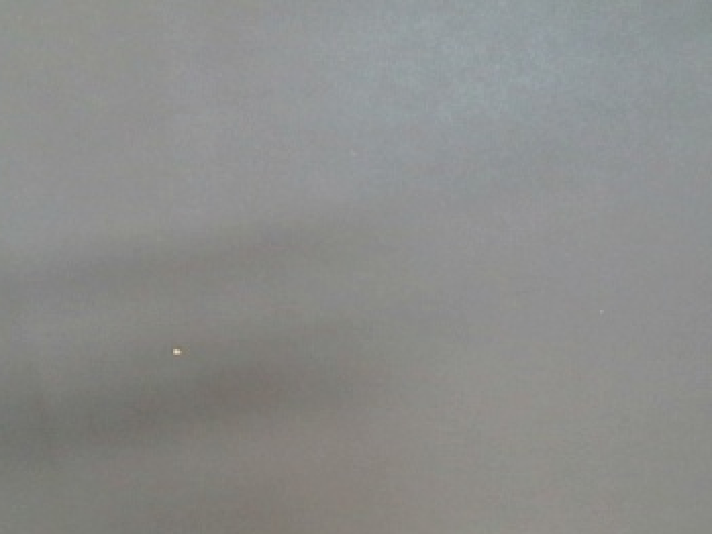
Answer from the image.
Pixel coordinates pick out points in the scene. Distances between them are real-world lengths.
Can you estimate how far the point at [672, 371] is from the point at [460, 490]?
about 0.182 m
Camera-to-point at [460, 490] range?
about 0.601 m
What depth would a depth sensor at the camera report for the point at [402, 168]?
about 0.564 m
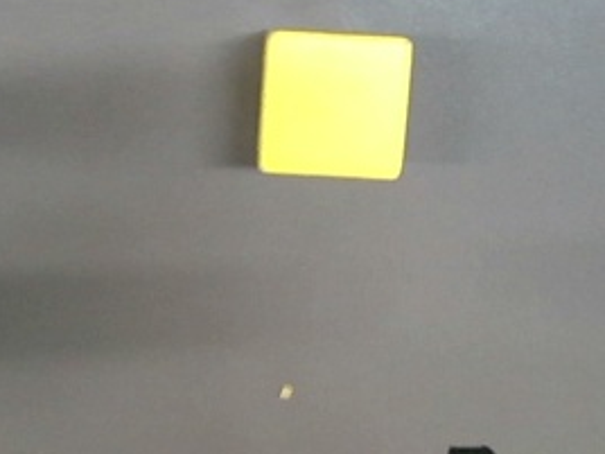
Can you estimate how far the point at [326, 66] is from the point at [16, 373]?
about 0.187 m
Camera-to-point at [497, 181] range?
about 0.358 m
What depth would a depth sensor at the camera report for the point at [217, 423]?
about 0.375 m
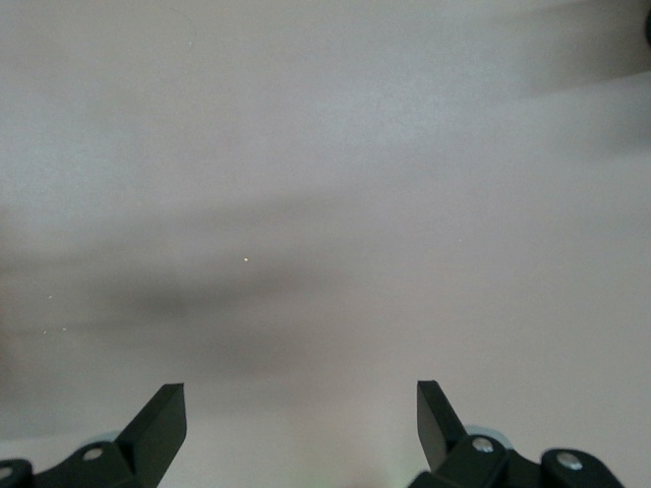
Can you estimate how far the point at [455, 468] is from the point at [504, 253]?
about 0.529 m
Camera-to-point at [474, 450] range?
about 0.104 m
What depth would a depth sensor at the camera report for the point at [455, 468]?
about 0.095 m
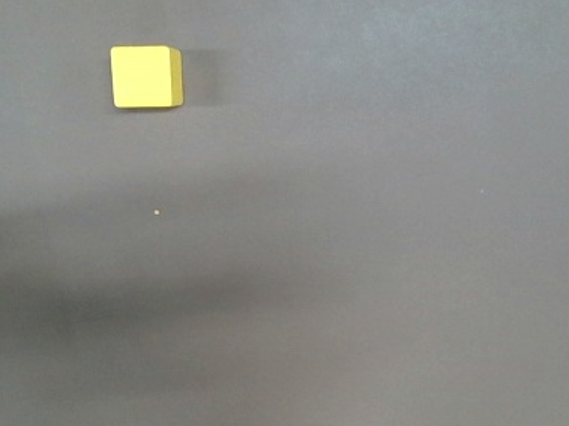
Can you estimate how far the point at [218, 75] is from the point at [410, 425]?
about 0.407 m
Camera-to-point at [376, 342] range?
about 0.587 m
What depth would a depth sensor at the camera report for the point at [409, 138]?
about 0.545 m
